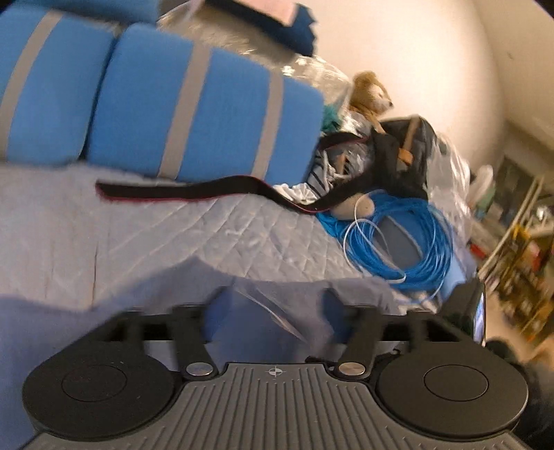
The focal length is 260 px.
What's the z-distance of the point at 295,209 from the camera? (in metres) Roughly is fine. 0.66 m
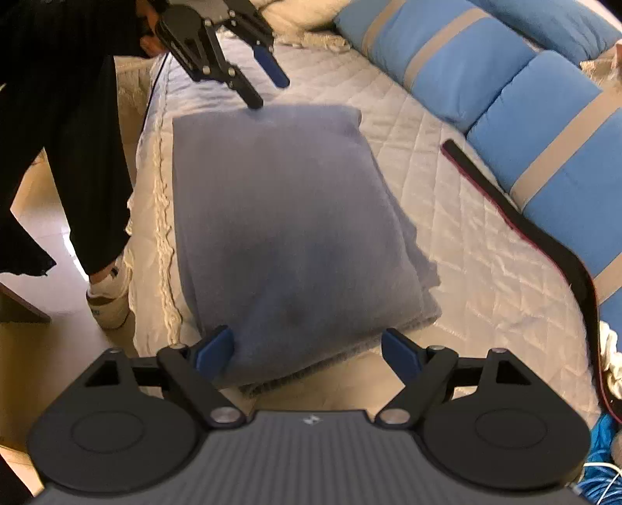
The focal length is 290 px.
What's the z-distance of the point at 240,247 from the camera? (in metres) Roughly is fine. 0.19 m
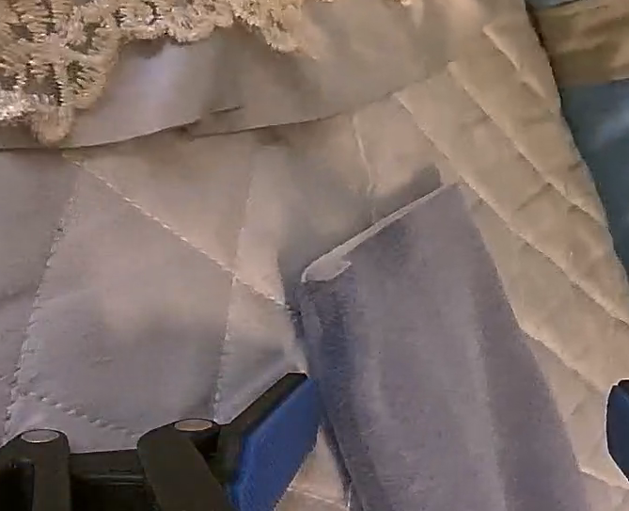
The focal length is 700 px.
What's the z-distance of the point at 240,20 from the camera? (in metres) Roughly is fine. 0.15 m
